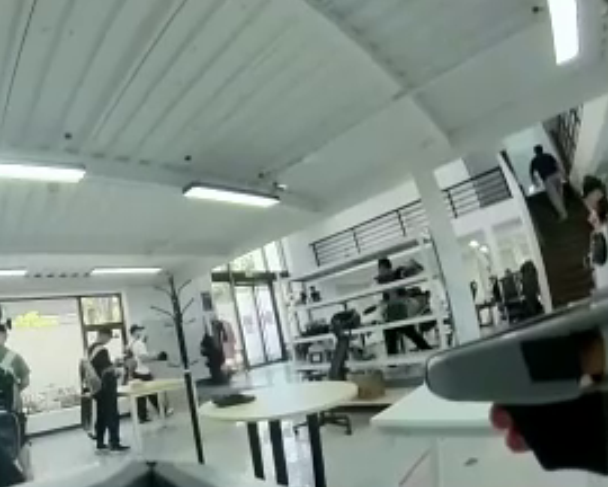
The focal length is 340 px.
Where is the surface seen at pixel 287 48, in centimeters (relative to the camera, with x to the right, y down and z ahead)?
(-3.4, -121.2, 211.7)

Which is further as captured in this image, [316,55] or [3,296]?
[3,296]

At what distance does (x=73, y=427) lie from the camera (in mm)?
3697

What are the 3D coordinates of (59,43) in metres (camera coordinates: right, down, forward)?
(-1.142, -1.131, 1.387)

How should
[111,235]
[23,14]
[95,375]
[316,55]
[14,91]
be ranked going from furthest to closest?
[111,235]
[95,375]
[316,55]
[14,91]
[23,14]

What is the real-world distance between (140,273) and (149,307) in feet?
1.70

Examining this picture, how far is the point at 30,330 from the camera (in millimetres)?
3522

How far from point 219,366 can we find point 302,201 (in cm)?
250.4

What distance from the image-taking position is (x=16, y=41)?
1223mm

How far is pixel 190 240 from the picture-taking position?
4.76m

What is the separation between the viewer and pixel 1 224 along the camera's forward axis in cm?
256.7

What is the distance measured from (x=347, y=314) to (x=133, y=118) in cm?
316.5

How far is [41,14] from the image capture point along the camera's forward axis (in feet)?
3.91

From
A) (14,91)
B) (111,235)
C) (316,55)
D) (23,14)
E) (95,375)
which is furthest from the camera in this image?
(111,235)

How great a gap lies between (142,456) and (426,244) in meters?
3.72

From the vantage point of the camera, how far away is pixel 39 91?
1562mm

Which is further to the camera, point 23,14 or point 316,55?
point 316,55

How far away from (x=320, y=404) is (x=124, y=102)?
2.16 meters

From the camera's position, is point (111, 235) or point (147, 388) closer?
point (147, 388)

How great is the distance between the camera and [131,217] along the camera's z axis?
11.652 feet

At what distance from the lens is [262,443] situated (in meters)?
3.15

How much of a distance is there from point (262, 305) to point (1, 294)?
386.2cm

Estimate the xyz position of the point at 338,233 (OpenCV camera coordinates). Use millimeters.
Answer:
(579, -170, 6032)
